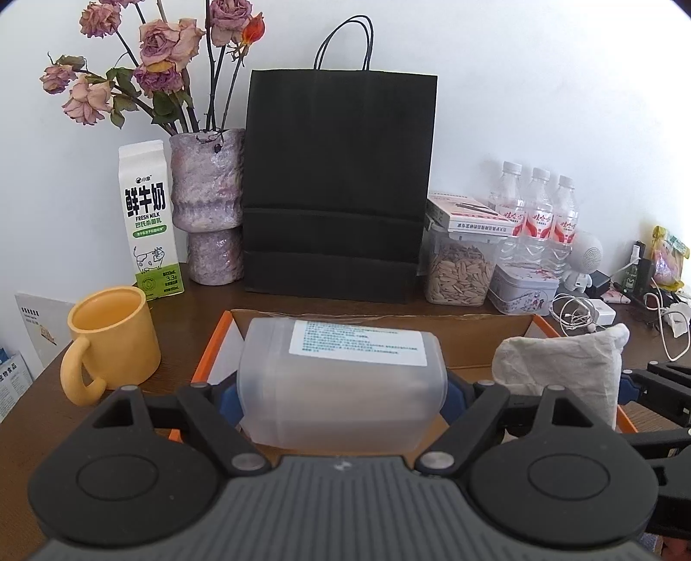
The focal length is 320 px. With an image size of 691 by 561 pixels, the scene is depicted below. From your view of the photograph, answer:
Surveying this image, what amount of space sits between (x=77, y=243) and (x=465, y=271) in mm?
851

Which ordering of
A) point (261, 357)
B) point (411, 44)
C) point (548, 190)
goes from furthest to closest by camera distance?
point (548, 190) → point (411, 44) → point (261, 357)

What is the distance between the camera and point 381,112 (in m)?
0.372

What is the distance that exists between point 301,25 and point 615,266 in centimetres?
80.9

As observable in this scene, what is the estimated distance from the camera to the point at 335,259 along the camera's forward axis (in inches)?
18.05

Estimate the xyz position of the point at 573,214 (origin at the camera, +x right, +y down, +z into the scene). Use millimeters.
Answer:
(416, -134, 465)

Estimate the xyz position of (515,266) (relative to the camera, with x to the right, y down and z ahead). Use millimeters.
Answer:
(284, -36, 480)

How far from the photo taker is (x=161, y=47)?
0.245 metres

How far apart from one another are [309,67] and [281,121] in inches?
5.67

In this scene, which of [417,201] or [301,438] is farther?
[417,201]

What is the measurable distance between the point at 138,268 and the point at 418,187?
41.4cm

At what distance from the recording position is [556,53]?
0.378m

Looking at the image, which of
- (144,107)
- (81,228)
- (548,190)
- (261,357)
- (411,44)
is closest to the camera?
(261,357)

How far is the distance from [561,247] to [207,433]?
2.021 feet

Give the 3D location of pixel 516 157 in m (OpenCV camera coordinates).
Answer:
(0.305, -0.231, 0.478)

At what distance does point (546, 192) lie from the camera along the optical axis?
476 millimetres

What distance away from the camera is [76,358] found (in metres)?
0.209

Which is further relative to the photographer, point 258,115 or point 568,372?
point 258,115

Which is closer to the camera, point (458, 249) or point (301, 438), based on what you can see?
point (301, 438)

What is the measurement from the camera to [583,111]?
0.421 m

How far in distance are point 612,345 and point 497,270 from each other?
1.319 ft

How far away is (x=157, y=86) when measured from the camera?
0.288m

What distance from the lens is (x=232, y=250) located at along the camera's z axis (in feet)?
1.586
